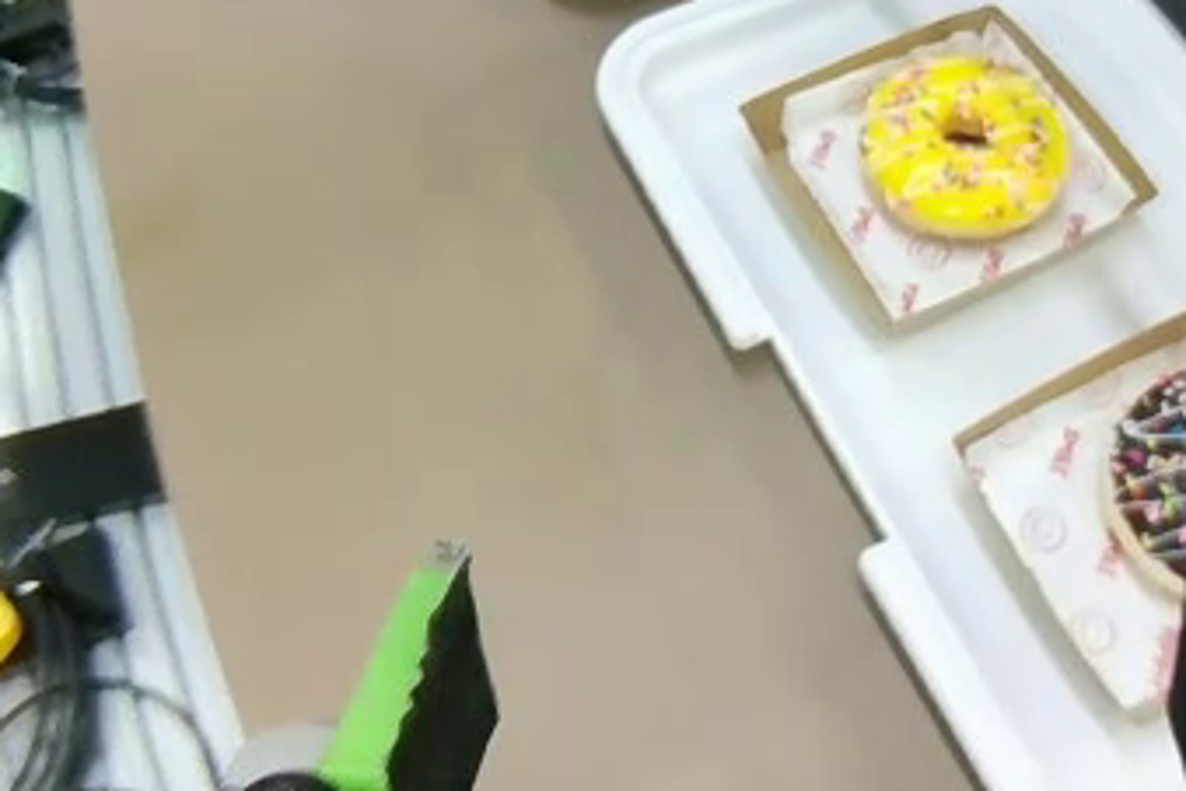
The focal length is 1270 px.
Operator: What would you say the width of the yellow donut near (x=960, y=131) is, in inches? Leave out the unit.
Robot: 3.6
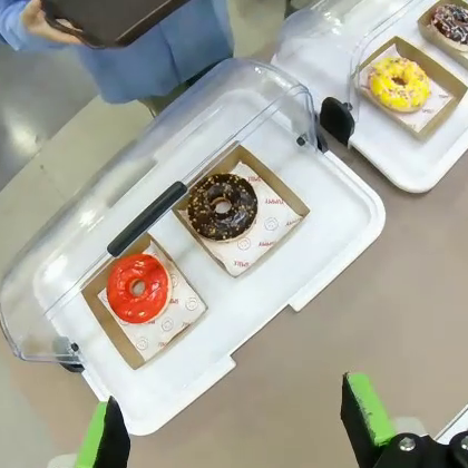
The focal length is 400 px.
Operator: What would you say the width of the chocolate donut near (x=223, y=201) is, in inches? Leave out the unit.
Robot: 3.6
